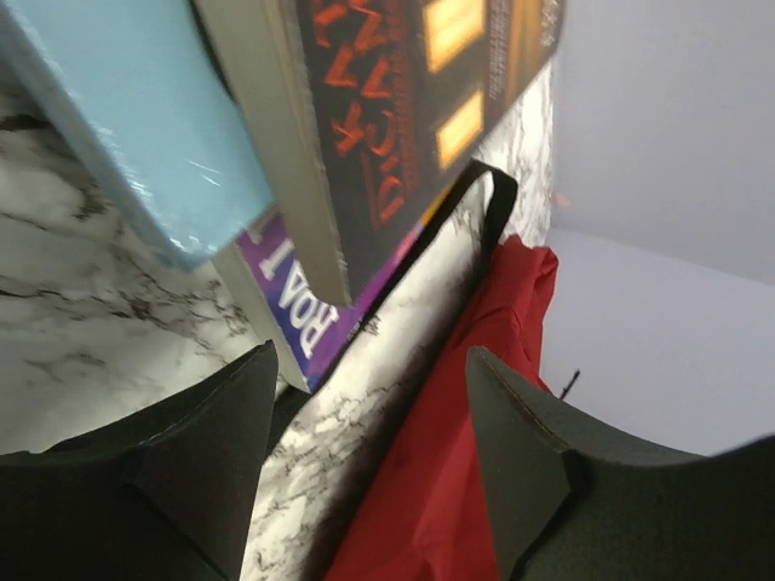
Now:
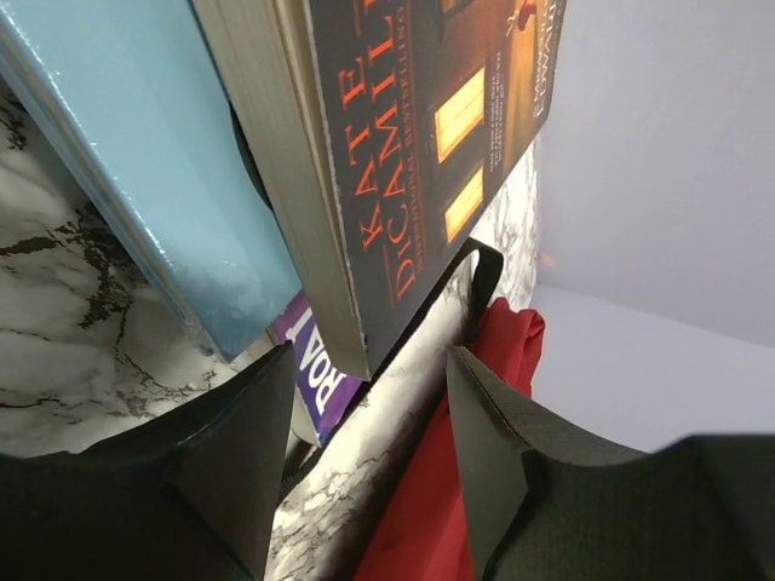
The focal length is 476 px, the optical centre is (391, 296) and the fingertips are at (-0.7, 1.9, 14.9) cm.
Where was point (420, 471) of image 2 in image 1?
[430, 400]
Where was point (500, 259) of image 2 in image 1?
[515, 188]
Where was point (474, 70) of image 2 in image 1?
out of view
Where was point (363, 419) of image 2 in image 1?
[371, 347]
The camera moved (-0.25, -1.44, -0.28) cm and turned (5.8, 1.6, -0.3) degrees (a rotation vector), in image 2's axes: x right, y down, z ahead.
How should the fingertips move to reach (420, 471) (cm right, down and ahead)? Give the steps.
Match in image 1: (430, 400)
Lens distortion: small, but the point shifts too little to triangulate reliably
Depth by eye ≈ 32.8 cm
Right of the camera = (x − centre x) × depth / focal length = (420 − 391) × 32.8 / 476 = 2.0 cm
Down from the camera = (y − centre y) × depth / focal length = (471 − 296) × 32.8 / 476 = 12.1 cm
Offset = (right, down, depth) − fingertips = (2.0, 12.1, 32.8) − (-0.7, 1.9, 14.9) = (2.7, 10.2, 17.9) cm
Between the fingers? no
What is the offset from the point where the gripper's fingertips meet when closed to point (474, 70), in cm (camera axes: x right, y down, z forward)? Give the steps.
Match in image 1: out of view, so can't triangulate
Depth by eye ≈ 14.1 cm
Right of the camera = (x − centre x) × depth / focal length = (474 − 391) × 14.1 / 476 = 2.5 cm
Down from the camera = (y − centre y) × depth / focal length = (70 − 296) × 14.1 / 476 = -6.7 cm
Offset = (right, down, depth) − fingertips = (2.5, -6.7, 14.1) − (-0.7, 1.9, 14.9) = (3.2, -8.6, -0.8) cm
Between the fingers? no
